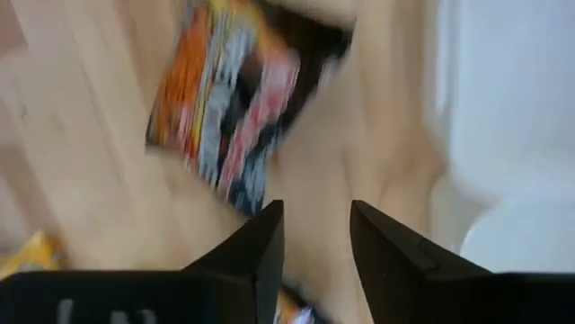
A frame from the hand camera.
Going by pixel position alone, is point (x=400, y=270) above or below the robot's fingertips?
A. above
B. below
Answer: B
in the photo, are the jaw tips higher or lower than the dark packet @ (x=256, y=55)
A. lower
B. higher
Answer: A
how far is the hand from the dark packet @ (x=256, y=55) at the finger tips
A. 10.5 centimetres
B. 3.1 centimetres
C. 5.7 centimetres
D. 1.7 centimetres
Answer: A
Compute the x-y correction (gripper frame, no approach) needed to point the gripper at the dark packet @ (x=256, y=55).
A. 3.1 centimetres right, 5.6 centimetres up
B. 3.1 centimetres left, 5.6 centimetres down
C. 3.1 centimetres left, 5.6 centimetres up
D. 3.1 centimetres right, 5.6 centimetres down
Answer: C
